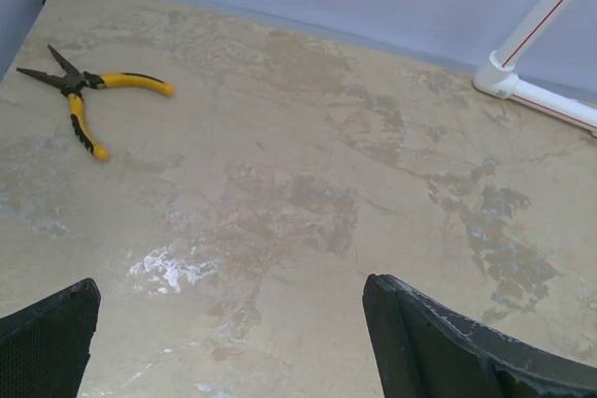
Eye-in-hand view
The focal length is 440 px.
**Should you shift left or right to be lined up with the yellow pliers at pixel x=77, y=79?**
Should be left.

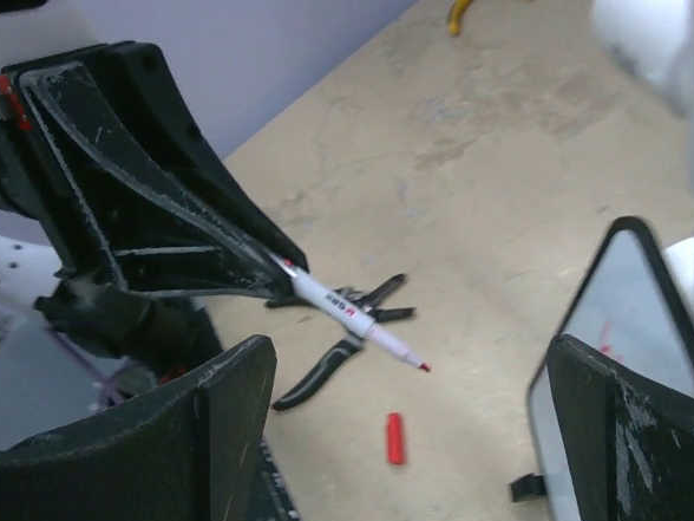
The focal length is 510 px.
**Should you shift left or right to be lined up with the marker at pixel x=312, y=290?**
Should be left.

